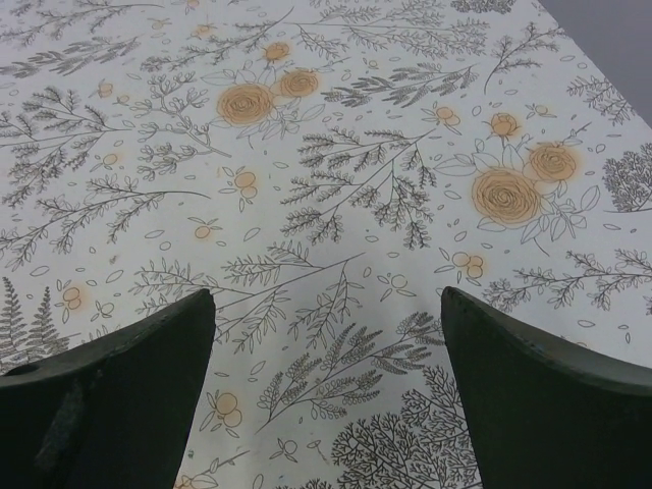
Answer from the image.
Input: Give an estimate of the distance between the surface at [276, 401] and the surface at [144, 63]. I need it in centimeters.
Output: 26.8
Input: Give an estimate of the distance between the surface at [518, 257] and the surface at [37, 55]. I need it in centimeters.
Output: 38.0
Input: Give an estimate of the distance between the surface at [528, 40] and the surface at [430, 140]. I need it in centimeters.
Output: 12.6
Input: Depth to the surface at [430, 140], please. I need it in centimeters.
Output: 25.7
